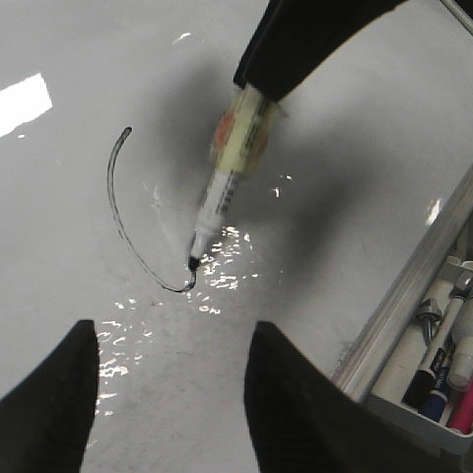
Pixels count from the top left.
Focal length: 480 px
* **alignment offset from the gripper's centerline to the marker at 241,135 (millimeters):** right: 36 / up: 26
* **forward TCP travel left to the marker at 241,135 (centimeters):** 13.6
